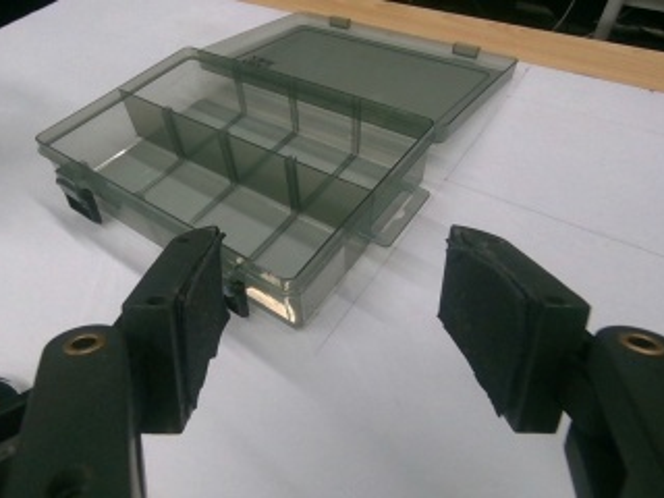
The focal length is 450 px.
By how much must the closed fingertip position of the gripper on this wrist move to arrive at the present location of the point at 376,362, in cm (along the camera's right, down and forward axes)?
(1.9, 4.4, 8.9)

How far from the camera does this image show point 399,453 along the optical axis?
17.7 cm

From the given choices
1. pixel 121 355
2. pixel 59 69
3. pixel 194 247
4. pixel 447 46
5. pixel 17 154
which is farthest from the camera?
pixel 59 69

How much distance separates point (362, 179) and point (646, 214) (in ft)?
0.50

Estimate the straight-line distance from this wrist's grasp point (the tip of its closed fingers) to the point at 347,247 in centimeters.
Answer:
9.8

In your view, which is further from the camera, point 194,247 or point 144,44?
point 144,44

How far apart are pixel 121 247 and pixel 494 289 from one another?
22.4 cm

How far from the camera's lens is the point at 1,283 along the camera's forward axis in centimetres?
23.6

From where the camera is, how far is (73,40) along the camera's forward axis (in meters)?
0.43

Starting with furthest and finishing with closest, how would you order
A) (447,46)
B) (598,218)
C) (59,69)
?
(59,69) > (447,46) > (598,218)

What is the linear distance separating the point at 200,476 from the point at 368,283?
0.376 feet

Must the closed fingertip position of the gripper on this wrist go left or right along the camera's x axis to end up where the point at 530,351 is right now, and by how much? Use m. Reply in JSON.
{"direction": "right", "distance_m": 0.032}

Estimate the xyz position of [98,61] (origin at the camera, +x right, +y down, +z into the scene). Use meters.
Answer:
(-0.216, -0.174, 0.399)

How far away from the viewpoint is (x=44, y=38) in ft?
1.43

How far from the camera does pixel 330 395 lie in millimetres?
192

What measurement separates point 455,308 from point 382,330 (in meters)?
0.11

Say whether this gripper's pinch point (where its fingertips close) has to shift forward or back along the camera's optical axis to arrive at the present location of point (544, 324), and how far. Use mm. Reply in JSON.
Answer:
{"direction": "back", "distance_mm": 39}

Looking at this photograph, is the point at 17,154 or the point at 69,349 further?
the point at 17,154

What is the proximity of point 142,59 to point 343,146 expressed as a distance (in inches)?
9.18

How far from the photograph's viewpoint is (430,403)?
0.19 metres

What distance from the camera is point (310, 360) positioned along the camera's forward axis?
0.20 m

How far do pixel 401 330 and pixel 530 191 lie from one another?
12.1 centimetres

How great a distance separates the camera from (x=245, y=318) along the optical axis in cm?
21.7

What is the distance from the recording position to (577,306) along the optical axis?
0.240ft

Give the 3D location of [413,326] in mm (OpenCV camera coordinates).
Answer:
(37, 36, 212)

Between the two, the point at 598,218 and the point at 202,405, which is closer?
the point at 202,405

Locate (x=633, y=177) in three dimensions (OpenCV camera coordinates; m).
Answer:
(0.171, -0.041, 0.269)
